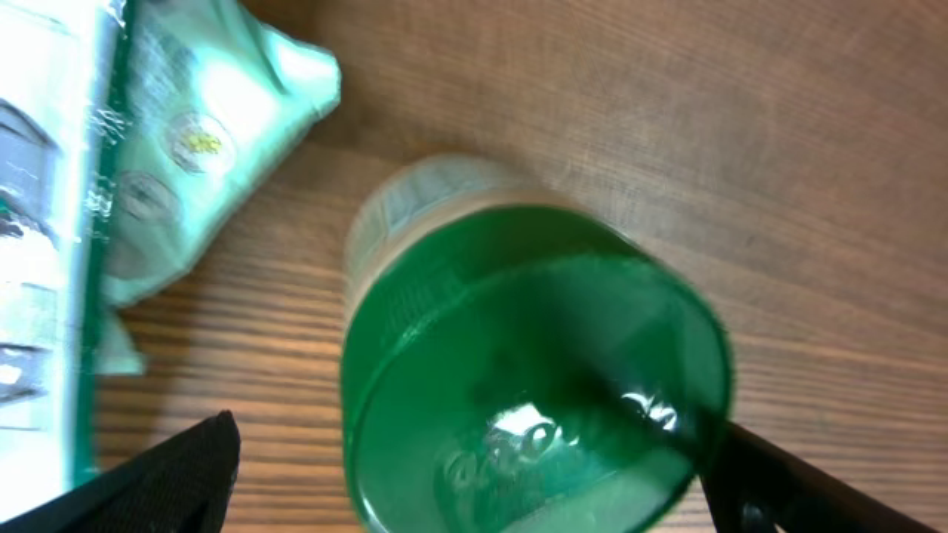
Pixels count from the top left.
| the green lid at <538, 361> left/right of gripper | right |
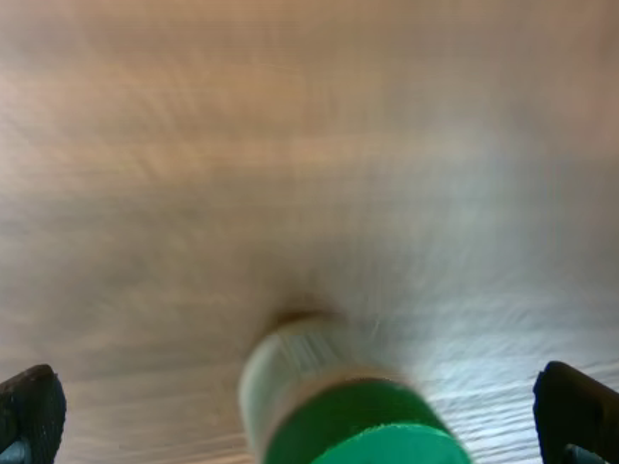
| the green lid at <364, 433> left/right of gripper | right |
